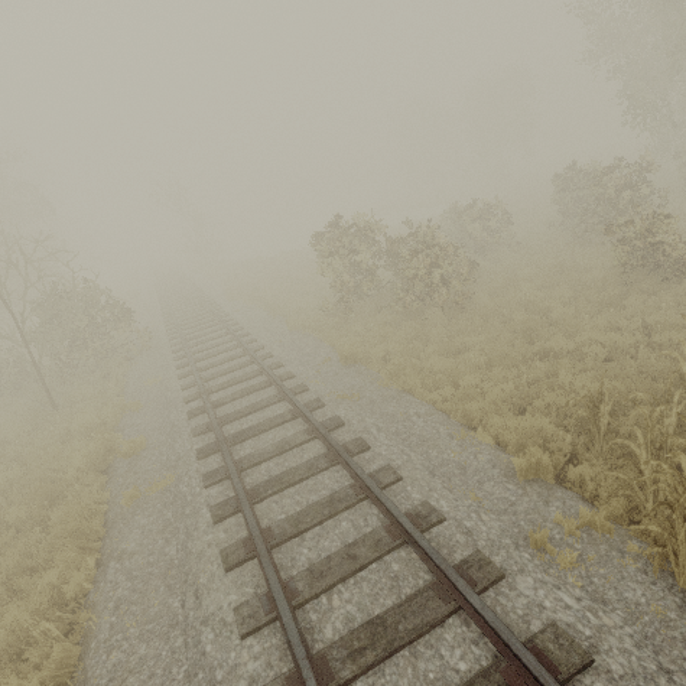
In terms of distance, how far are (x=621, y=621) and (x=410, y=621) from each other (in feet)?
6.08

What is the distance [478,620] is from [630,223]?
11.0 m

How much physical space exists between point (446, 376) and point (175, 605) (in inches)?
250

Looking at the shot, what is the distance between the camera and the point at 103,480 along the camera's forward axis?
31.4ft

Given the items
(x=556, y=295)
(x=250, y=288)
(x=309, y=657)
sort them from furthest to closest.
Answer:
1. (x=250, y=288)
2. (x=556, y=295)
3. (x=309, y=657)

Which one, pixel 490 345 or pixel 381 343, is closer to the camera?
pixel 490 345

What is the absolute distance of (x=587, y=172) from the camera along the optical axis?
715 inches

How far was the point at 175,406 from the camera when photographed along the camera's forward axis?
37.2ft

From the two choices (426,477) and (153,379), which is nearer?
(426,477)

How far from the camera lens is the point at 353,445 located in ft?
24.3

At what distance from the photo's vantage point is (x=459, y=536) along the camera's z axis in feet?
16.9

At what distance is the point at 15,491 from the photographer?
1014cm

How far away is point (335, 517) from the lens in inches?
237

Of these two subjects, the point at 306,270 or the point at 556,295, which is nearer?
the point at 556,295

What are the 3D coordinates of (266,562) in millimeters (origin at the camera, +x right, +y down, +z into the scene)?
(-839, 2466, 5289)

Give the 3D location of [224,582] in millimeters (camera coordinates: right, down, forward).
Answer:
(-1357, 2793, 5521)

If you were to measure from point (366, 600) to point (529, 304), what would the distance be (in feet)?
30.2

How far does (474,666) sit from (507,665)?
0.93 feet

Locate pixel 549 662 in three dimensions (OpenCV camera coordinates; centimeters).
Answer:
(166, 255, 359)

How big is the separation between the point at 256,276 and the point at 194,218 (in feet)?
54.6

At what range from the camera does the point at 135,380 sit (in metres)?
14.8

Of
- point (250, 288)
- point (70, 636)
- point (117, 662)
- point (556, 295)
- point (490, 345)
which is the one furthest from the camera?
point (250, 288)
